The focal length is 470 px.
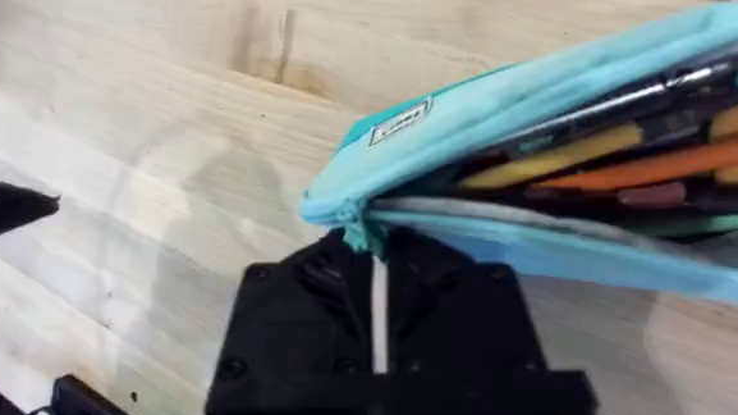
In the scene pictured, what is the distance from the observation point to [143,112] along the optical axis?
1.142ft

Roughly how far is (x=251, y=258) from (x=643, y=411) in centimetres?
24.1

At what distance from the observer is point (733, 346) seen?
209 millimetres

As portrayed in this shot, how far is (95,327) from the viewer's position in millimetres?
393

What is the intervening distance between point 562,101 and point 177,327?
1.014 ft

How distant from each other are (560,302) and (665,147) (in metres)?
0.092

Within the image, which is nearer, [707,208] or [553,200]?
[707,208]

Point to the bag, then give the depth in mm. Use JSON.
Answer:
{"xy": [523, 108], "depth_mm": 175}

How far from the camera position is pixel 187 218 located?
0.339 m

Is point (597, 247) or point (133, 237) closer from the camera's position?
point (597, 247)

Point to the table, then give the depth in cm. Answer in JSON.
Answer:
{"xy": [127, 147], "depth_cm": 35.8}

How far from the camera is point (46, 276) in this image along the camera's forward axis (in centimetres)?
41.4

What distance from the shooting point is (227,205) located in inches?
12.72

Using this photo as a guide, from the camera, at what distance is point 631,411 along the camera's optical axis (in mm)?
229

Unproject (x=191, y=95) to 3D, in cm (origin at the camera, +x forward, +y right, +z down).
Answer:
(32.8, -12.4, -7.8)

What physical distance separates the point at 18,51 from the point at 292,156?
29.2 centimetres

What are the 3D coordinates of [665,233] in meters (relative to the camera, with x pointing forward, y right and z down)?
(0.207, 0.132, 0.012)

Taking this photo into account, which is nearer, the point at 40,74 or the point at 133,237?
the point at 133,237

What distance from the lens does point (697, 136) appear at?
0.176 metres
